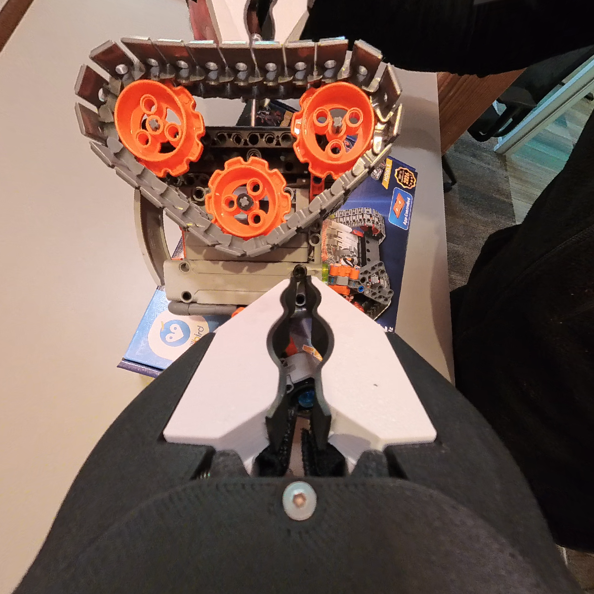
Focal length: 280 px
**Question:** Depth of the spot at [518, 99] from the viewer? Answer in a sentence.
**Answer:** The photo places the spot at [518, 99] at a depth of 1203 millimetres.

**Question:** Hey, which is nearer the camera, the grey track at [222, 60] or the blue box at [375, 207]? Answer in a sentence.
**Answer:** Between the grey track at [222, 60] and the blue box at [375, 207], the one that comes first in depth is the grey track.

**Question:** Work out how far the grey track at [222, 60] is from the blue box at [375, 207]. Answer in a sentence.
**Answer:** In the real scene, the grey track at [222, 60] and the blue box at [375, 207] are separated by 238 millimetres, point to point.

